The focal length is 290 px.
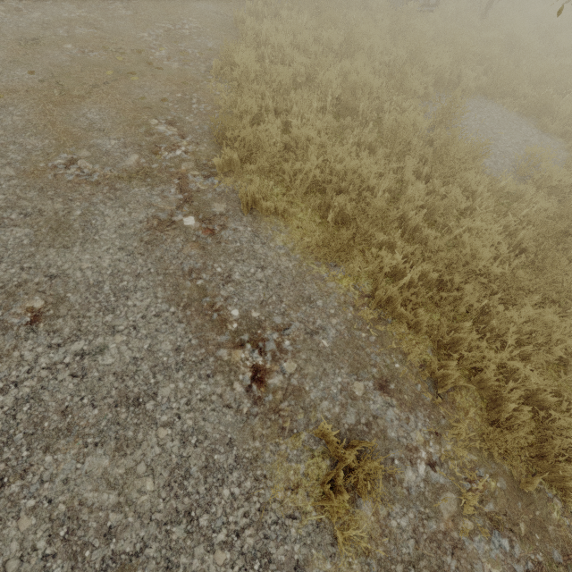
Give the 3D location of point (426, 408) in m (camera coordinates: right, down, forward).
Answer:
(1.44, 1.26, 2.93)

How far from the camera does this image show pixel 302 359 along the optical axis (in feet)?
9.79

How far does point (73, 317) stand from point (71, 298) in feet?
0.78

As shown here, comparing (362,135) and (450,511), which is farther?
(362,135)

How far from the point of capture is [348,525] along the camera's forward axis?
2328 mm

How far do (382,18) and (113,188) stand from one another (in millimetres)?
8557

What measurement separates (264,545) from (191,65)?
24.8ft

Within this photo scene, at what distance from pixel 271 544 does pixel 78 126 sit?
571 cm

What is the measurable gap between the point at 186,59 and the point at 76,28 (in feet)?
7.52

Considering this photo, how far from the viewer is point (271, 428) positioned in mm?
2604

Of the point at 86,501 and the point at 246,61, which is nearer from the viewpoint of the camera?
the point at 86,501

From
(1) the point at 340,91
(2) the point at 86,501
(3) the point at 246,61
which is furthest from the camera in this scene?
(1) the point at 340,91

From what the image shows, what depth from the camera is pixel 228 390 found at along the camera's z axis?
2.71 metres

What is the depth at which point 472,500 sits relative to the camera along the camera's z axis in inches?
98.4

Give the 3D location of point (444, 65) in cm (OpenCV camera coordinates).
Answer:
(367, -509, 661)

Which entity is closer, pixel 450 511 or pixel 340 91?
pixel 450 511

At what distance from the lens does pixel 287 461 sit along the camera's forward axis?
249 cm

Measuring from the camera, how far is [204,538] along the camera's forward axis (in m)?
2.15

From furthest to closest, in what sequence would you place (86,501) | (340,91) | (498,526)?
(340,91)
(498,526)
(86,501)

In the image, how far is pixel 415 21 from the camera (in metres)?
8.11

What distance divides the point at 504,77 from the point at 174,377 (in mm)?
9519

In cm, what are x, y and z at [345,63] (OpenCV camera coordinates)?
(123, -461, 593)

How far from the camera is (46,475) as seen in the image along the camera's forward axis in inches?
86.2
